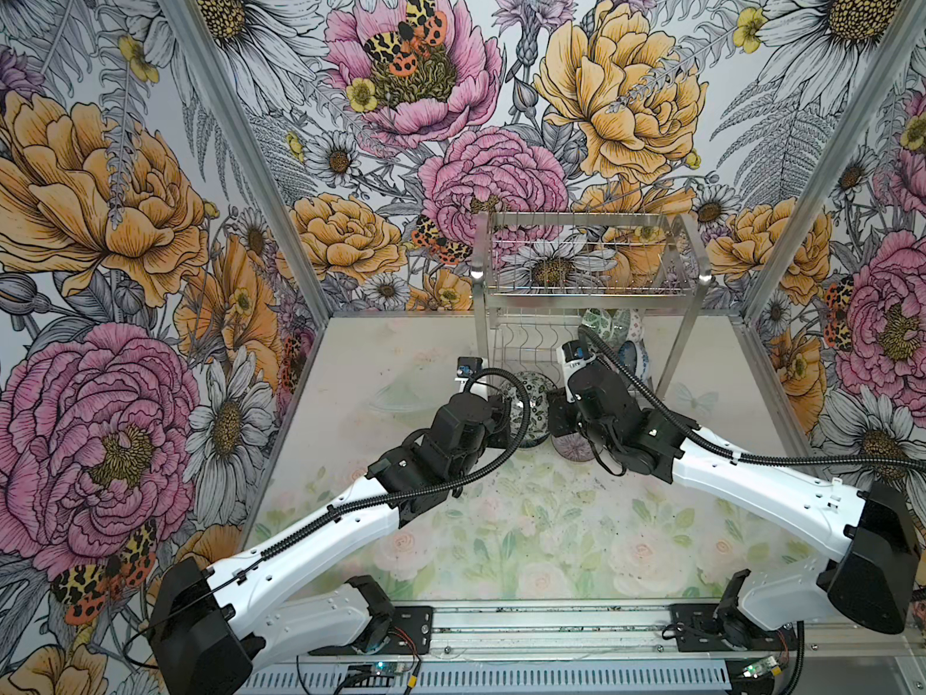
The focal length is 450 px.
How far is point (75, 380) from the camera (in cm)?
56.2
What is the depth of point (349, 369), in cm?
109.7
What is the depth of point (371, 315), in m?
1.254
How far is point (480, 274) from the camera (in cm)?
74.3
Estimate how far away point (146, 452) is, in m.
0.669
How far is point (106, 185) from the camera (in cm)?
60.2
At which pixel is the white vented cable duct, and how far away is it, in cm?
(683, 677), 71.9 cm
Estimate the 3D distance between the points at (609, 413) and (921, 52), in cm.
82.6
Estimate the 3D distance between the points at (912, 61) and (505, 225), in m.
0.789
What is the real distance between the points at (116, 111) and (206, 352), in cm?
37.8
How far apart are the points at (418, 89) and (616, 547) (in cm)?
94.1
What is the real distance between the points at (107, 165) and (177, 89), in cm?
21.6
